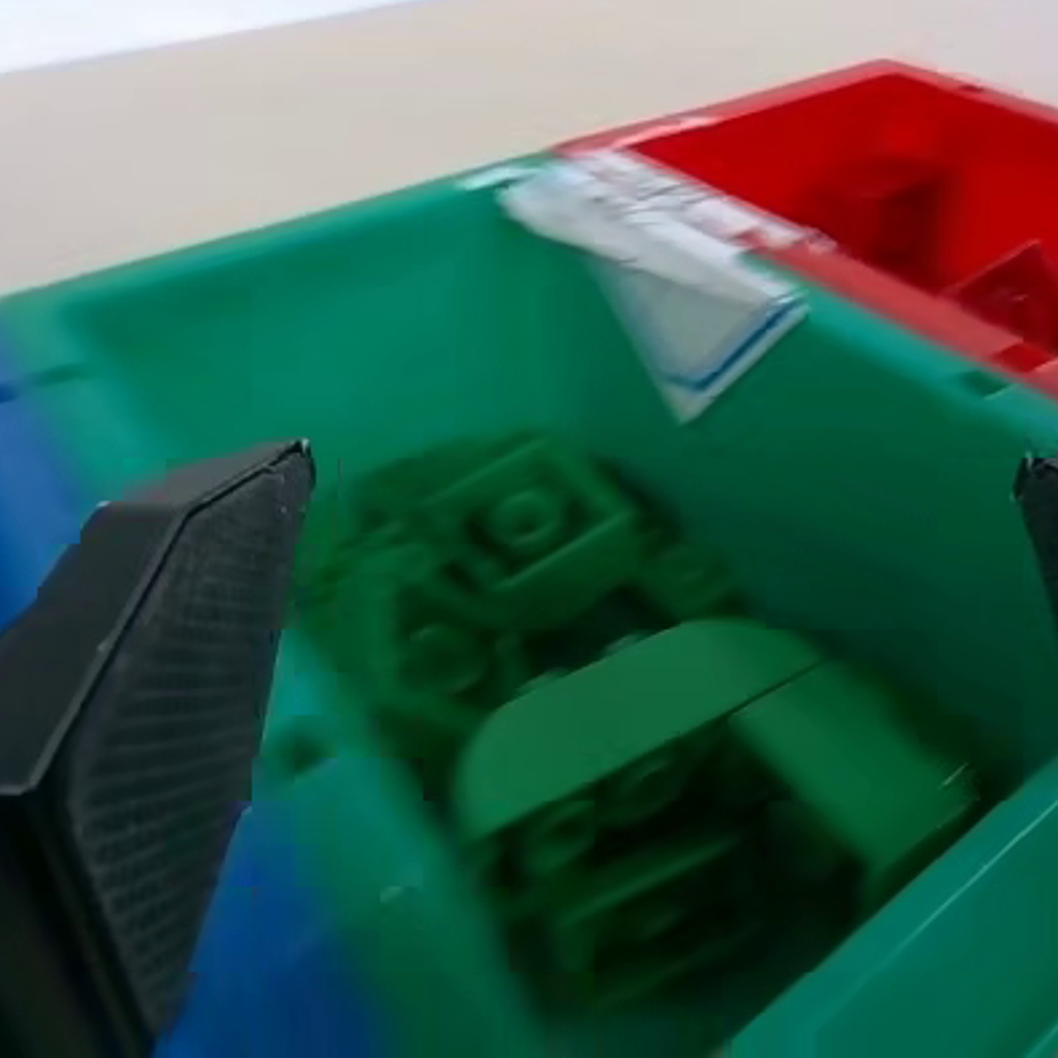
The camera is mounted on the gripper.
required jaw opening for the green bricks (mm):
50
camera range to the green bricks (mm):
173
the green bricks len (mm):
71
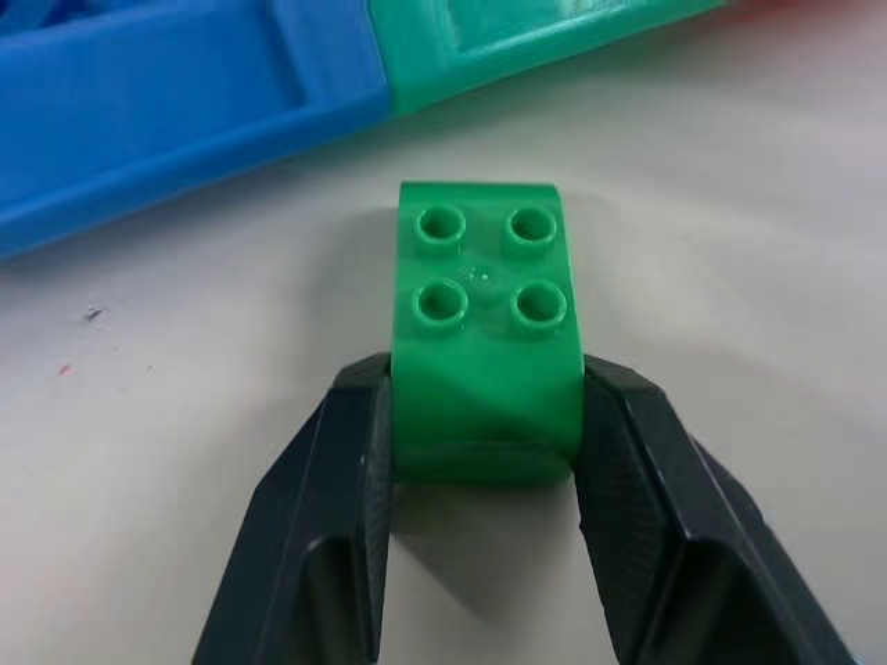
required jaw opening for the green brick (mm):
30
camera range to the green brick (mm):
90
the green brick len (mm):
57
